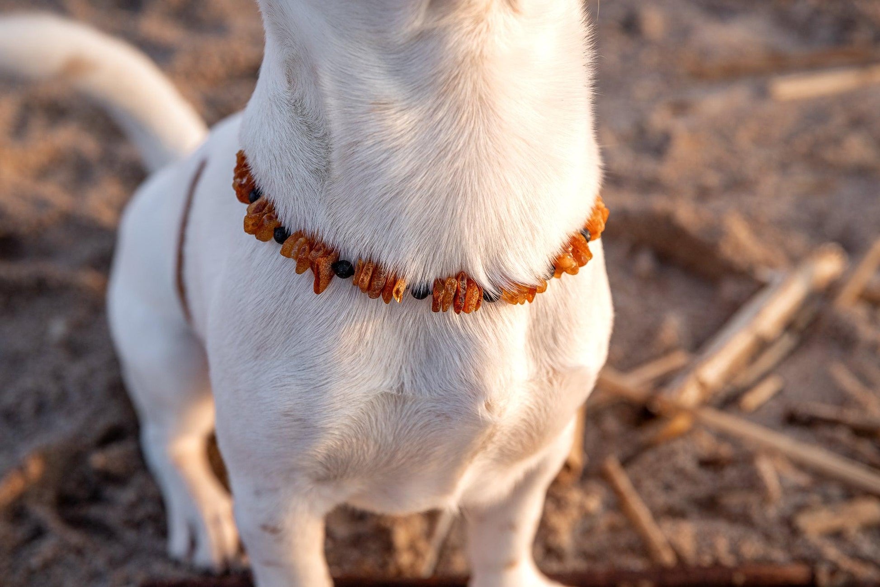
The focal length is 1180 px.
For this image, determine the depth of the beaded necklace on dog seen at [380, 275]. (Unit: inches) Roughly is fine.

14

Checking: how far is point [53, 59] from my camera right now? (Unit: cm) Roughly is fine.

50

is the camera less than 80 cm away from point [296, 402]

Yes

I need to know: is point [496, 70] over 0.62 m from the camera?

No

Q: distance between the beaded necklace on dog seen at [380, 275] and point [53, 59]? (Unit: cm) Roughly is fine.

23

